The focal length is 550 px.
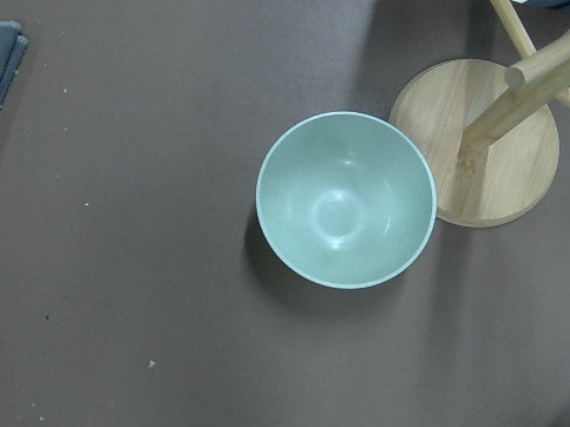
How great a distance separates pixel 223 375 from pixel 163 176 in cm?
16.8

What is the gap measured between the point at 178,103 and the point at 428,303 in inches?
10.63

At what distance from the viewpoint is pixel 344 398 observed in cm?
42.9

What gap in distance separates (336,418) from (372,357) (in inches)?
2.09

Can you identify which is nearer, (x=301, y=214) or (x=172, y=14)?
(x=301, y=214)

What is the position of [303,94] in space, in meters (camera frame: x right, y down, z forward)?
(0.017, -0.104, 0.475)

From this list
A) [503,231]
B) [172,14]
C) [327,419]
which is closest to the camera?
[327,419]

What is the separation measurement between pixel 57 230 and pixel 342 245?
0.230 meters

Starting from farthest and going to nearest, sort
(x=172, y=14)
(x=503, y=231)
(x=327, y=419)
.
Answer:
(x=172, y=14) → (x=503, y=231) → (x=327, y=419)

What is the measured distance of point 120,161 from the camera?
18.12 inches

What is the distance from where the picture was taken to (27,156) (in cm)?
45.9

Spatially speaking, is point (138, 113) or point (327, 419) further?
point (138, 113)

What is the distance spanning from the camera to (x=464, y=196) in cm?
45.1

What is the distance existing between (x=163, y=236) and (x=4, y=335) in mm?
140

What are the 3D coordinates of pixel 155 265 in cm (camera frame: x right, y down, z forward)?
(-10.4, 4.2, 44.5)

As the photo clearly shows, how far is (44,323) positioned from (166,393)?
11.0 cm

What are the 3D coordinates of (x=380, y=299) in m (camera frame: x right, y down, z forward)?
(0.078, 0.070, 0.444)

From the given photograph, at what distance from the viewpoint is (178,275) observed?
444 mm

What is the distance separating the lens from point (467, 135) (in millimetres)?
444

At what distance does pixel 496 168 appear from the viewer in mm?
455

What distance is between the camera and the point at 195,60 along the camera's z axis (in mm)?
479

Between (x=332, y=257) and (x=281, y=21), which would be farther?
(x=281, y=21)

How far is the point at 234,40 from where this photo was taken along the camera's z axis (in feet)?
1.585
